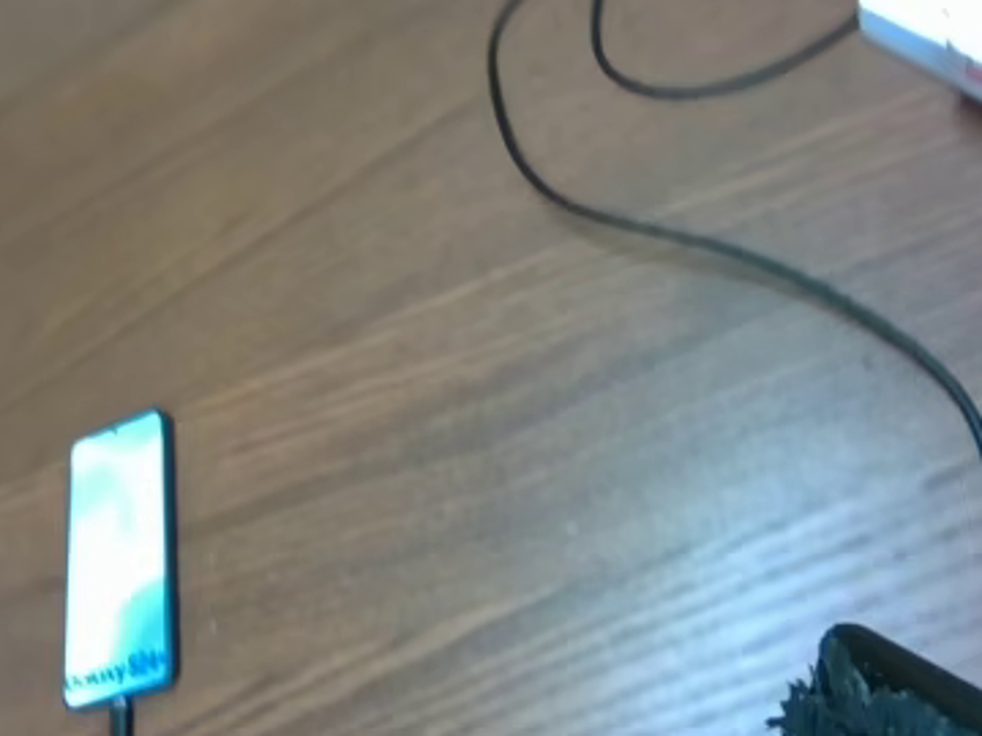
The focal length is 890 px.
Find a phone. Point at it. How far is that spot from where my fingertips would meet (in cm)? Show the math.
Where the fingertips would meet: pixel (383, 666), depth ≈ 9.5 cm
Phone: pixel (124, 631), depth ≈ 47.8 cm
Forward = object depth − fingertip depth = 47.8 − 9.5 = 38.3 cm
Right of the fingertips ≈ -14.1 cm
Down from the fingertips ≈ 12.2 cm
Total distance = √(forward² + right² + down²) = √(38.3² + (-14.1)² + 12.2²) = 42.6 cm
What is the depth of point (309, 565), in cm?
44.8
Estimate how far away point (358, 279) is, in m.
0.506
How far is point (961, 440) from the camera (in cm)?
33.6
